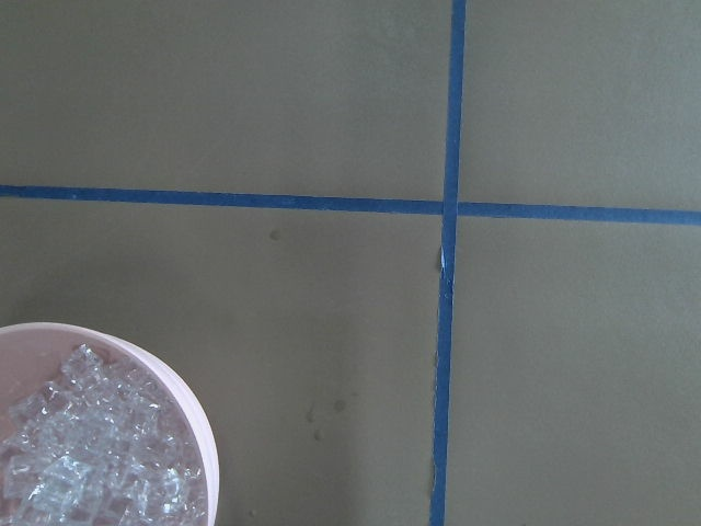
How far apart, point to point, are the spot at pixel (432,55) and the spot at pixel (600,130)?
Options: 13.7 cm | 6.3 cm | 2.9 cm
13.7 cm
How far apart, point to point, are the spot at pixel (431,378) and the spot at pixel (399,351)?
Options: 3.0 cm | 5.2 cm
3.0 cm
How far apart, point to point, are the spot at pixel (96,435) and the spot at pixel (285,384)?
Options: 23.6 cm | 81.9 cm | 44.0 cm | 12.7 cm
12.7 cm
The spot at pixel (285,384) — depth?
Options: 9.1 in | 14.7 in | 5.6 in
14.7 in
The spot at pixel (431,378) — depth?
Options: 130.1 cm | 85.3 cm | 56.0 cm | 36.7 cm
36.7 cm
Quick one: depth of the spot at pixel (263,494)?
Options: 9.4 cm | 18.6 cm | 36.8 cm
36.8 cm
